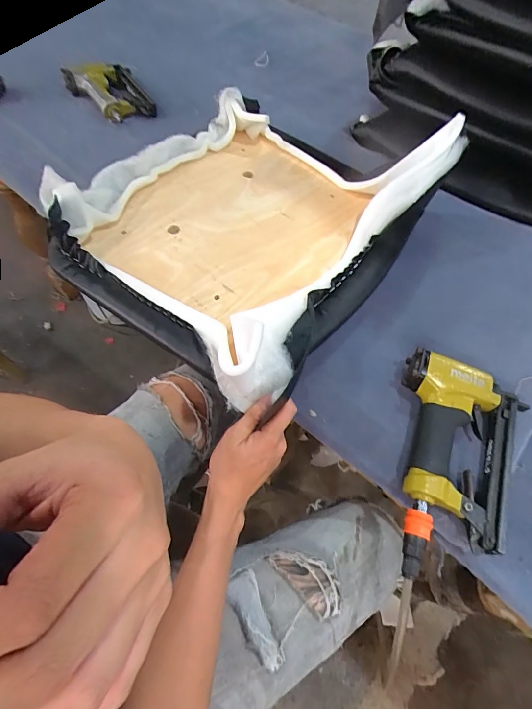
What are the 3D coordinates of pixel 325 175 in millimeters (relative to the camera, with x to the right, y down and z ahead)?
(96, -291, 611)

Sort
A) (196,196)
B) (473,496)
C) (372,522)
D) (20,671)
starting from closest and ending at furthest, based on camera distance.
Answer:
(20,671) → (473,496) → (372,522) → (196,196)

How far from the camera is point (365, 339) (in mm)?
502

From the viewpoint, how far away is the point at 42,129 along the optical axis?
0.735 meters

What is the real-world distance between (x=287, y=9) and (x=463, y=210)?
0.828 meters

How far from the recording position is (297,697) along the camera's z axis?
916mm

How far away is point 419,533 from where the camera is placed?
0.376m

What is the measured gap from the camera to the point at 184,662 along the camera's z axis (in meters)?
0.320

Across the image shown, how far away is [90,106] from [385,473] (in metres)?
0.874

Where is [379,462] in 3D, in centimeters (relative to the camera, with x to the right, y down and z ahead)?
(13.0, 12.4, 43.1)

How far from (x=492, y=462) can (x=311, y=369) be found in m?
0.225

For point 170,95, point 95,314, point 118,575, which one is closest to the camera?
point 118,575

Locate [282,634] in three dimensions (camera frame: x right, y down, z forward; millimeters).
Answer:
(17, 290, 391)

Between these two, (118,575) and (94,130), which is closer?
(118,575)

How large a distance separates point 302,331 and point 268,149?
1.278 ft

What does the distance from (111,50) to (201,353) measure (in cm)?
95.0

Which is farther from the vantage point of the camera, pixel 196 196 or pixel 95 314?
pixel 95 314

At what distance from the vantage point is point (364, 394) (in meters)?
0.470

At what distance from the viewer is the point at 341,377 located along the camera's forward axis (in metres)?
0.474

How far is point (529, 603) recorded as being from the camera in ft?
1.302

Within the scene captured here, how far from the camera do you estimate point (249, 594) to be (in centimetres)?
40.2

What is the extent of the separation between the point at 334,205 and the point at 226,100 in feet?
0.798

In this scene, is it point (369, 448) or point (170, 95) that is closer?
point (369, 448)
